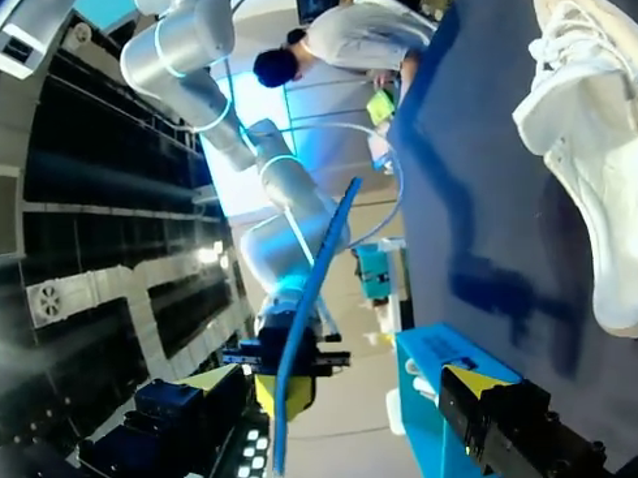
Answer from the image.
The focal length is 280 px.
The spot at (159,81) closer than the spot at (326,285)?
yes

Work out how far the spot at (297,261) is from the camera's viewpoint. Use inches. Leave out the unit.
17.0

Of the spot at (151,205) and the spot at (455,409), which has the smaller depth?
spot at (455,409)

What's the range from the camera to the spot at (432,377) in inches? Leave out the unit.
15.4

